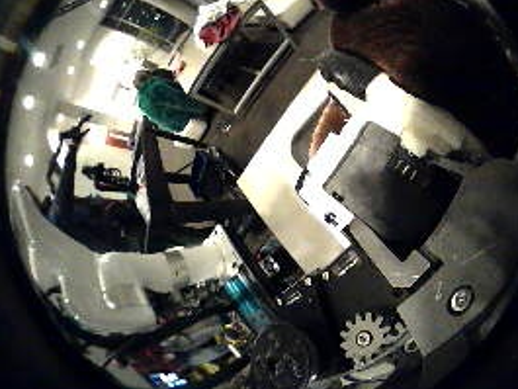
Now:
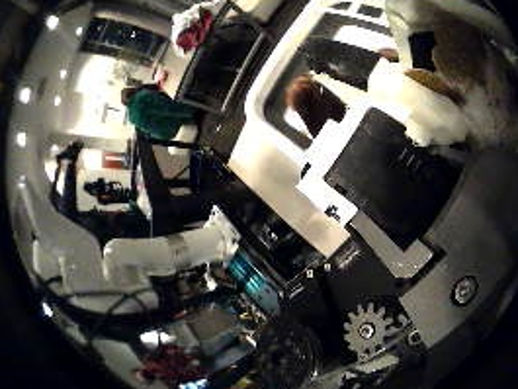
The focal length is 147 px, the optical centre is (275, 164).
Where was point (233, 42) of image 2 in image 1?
[256, 42]
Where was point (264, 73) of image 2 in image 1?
[300, 103]
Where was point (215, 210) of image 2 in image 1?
[219, 230]
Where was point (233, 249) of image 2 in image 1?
[233, 272]
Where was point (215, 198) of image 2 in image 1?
[218, 212]
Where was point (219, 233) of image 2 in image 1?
[220, 253]
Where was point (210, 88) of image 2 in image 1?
[225, 86]
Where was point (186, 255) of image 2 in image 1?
[186, 274]
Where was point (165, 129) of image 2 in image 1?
[173, 122]
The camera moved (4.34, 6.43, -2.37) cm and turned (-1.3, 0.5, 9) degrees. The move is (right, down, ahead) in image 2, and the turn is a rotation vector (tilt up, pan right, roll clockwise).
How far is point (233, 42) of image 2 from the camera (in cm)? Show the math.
Same point in image 1: (256, 42)
Lens distortion: too large to triangulate
Depth by eye ≈ 161.5 cm
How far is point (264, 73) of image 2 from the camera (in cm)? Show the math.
Same point in image 1: (300, 103)
Lens distortion: too large to triangulate
Depth by eye ≈ 26.0 cm
